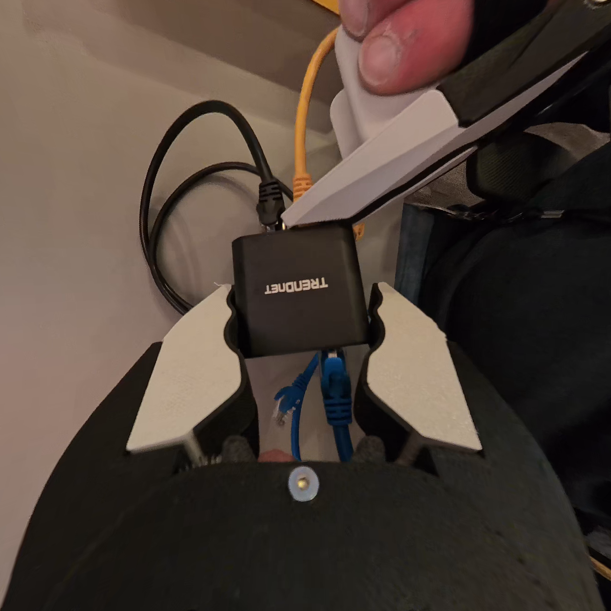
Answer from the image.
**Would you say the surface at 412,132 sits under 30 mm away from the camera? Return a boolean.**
False

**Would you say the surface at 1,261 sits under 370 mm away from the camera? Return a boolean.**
True

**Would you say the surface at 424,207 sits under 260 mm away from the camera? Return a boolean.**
False

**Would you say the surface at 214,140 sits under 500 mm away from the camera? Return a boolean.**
True

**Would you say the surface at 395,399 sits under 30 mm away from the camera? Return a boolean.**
False

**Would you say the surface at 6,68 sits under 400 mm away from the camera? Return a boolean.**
True

